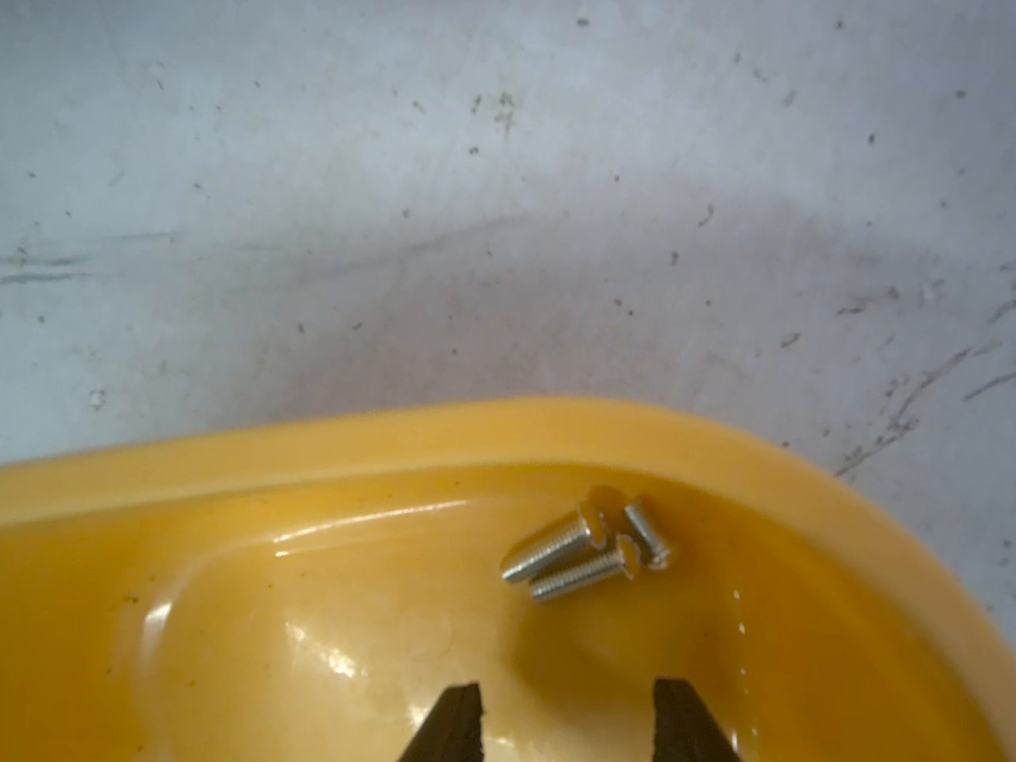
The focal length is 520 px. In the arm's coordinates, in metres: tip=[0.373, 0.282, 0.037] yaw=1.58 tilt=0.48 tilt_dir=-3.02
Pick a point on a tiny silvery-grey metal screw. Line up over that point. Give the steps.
Tiny silvery-grey metal screw: pixel (619, 563)
Spot straight below the gripper: (569, 669)
Error right in the image ≈ 0.010 m
Error up in the image ≈ 0.023 m
Image right, in the arm's axes = (cos(yaw), sin(yaw)) = (cos(1.58), sin(1.58)) = (-0.009, 1.000)
Image up, in the arm's axes = (-sin(yaw), cos(yaw)) = (-1.000, -0.009)
Move = error right × image right + error up × image up = 0.010 × (-0.009, 1.000) + 0.023 × (-1.000, -0.009) = (-0.023, 0.010) m
Goal = tip + move = (0.373, 0.282) + (-0.023, 0.010) = (0.350, 0.292) m
Length of the move = √((-0.023)² + 0.010²) = 0.025 m
Lined up to begin with (within 0.02 m)? 0.025 ≥ 0.02, so no
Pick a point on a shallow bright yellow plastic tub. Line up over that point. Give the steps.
Shallow bright yellow plastic tub: pixel (151, 646)
Spot straight below the gripper: (569, 669)
Error right in the image ≈ -0.094 m
Error up in the image ≈ 0.002 m
Image right, in the arm's axes = (cos(yaw), sin(yaw)) = (cos(1.58), sin(1.58)) = (-0.009, 1.000)
Image up, in the arm's axes = (-sin(yaw), cos(yaw)) = (-1.000, -0.009)
Move = error right × image right + error up × image up = -0.094 × (-0.009, 1.000) + 0.002 × (-1.000, -0.009) = (-0.001, -0.094) m
Goal = tip + move = (0.373, 0.282) + (-0.001, -0.094) = (0.372, 0.188) m
Length of the move = √((-0.001)² + (-0.094)²) = 0.094 m
Lined up to begin with (within 0.02 m)? 0.094 ≥ 0.02, so no
